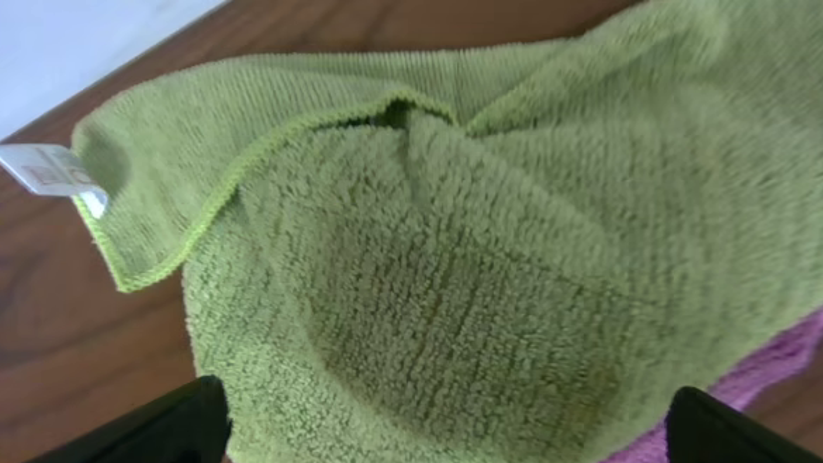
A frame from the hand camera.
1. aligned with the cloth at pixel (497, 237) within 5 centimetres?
yes
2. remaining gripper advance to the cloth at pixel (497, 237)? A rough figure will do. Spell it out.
three centimetres
